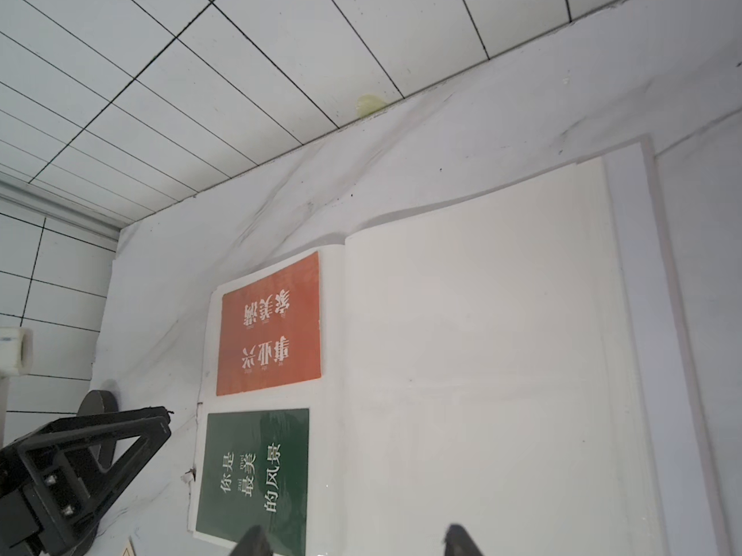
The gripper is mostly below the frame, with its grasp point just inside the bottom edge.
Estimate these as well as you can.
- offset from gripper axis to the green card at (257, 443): 9 cm left, 15 cm down
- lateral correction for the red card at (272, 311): left
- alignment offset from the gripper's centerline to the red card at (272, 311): 8 cm left, 6 cm down
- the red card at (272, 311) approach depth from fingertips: 27 cm
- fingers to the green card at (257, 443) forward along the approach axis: 20 cm
